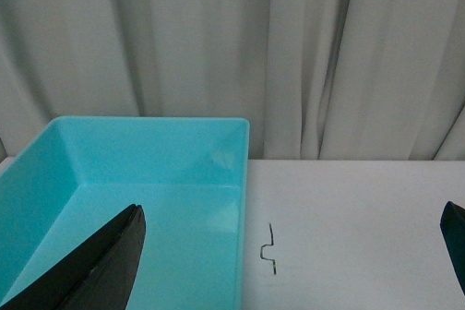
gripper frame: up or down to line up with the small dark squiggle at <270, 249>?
down
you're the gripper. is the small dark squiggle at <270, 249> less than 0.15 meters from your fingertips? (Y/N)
N
